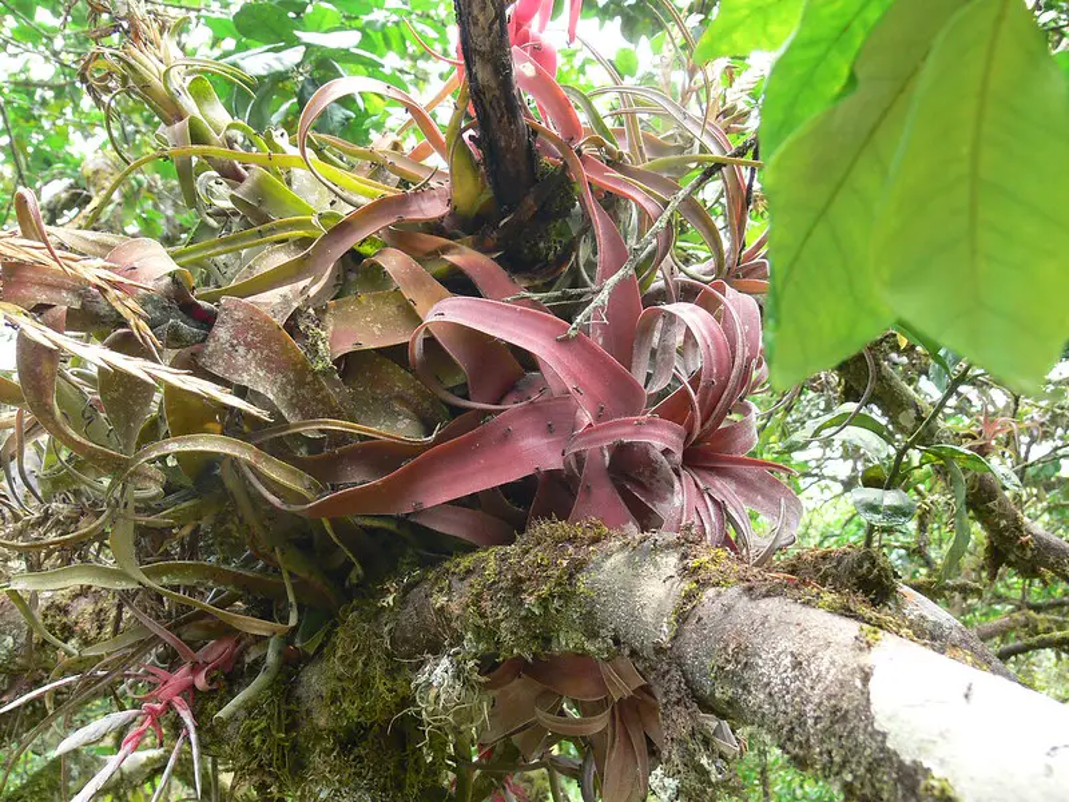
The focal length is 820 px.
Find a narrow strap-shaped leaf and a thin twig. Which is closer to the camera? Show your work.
Narrow strap-shaped leaf: pixel (340, 242), depth ≈ 75.8 cm
Thin twig: pixel (650, 242), depth ≈ 57.0 cm
Compare the depths: 57.0 < 75.8
Closer to the camera: thin twig
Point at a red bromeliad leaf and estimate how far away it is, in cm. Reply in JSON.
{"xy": [463, 464], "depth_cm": 66.1}
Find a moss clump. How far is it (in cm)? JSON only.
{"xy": [525, 594], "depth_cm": 57.5}
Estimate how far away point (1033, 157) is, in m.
0.257
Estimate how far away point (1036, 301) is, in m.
0.257
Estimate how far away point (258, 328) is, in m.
0.673
